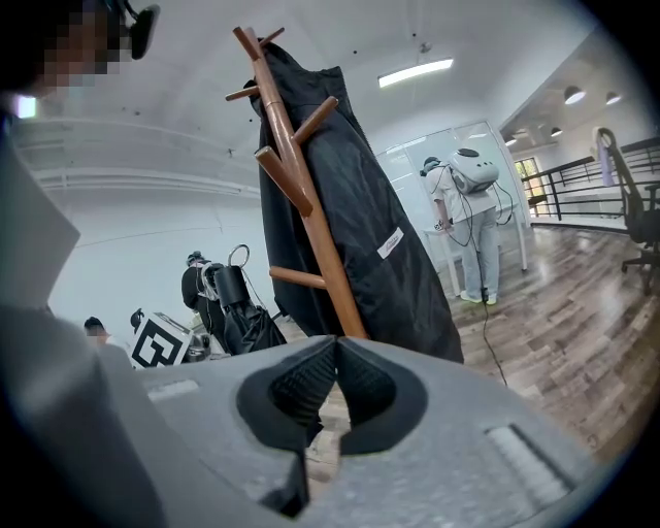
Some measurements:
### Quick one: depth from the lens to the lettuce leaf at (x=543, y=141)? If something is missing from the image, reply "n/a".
n/a

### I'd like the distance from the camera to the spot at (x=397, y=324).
205 mm.

